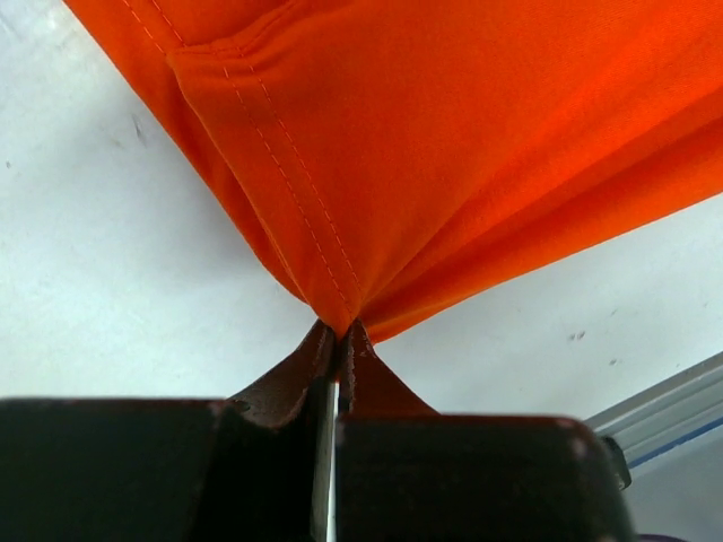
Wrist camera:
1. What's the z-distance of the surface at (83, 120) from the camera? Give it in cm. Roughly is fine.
Somewhere near 12 cm.
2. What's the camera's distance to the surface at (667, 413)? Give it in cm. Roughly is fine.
Maybe 29 cm.
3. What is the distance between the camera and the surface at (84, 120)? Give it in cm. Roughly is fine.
Around 12 cm.
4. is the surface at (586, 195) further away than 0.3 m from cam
No.
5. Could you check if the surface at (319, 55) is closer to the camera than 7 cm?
No.
